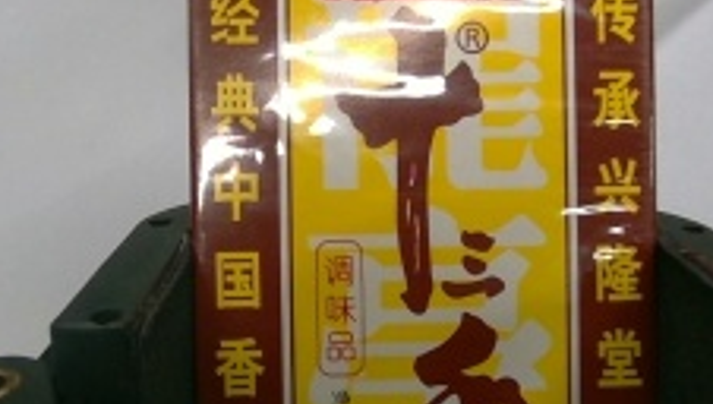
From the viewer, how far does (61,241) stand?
0.210m

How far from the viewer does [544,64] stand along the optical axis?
86 millimetres

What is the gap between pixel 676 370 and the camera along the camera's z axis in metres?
0.081

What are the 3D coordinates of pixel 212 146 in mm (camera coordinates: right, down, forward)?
(-18, -7, 85)

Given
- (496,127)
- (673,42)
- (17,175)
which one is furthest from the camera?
(673,42)

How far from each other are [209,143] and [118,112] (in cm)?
17.0

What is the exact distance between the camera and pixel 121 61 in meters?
0.255

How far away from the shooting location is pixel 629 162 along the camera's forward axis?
0.281 feet

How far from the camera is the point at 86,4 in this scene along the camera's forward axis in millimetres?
275

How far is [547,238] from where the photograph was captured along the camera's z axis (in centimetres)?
8.5

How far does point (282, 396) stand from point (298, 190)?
25 millimetres

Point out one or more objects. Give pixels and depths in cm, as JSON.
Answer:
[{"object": "box", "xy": [418, 175], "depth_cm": 8.6}]

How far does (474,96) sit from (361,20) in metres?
0.017

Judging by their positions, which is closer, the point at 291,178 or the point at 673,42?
the point at 291,178

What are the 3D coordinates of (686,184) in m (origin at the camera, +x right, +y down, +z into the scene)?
(0.104, -0.005, 0.216)

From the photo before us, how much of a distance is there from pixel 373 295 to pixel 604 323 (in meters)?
0.029

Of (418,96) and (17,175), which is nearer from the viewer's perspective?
(418,96)

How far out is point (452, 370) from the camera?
85mm
